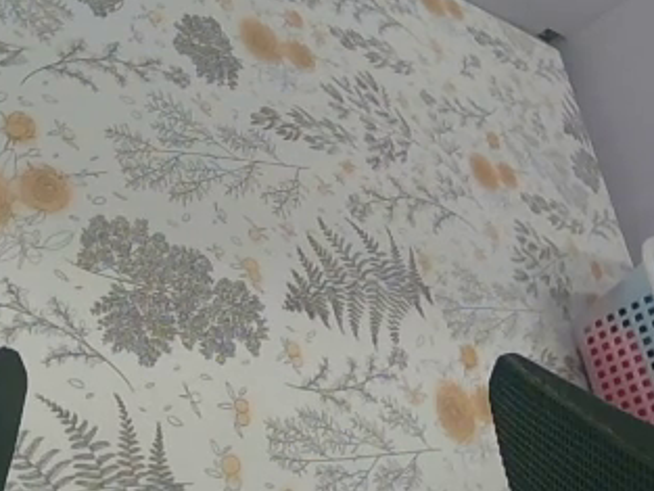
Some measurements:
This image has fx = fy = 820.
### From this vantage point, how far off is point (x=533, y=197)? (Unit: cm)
Somewhere near 82.5 centimetres.

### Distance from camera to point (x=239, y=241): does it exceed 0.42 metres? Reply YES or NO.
YES

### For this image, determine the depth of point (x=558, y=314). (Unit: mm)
I'd estimate 765 millimetres.

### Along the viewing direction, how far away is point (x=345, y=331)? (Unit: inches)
Roughly 21.9 inches.

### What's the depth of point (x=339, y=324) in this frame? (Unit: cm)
Around 55.6 centimetres.

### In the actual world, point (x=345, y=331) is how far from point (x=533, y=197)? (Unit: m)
Around 0.345 metres.

